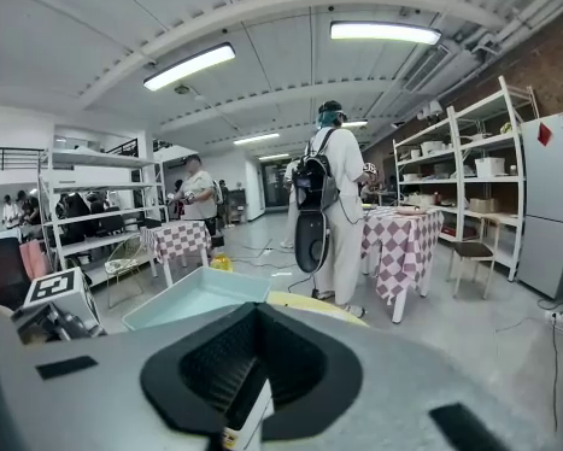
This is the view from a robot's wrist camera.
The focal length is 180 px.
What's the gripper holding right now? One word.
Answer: Nothing
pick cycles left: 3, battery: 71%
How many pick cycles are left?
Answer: There are 3 pick cycles left.
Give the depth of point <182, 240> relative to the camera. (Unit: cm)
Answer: Around 187 centimeters
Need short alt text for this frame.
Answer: People working in a room with shelves and checkered tables
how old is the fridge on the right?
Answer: Can't tell from a photo
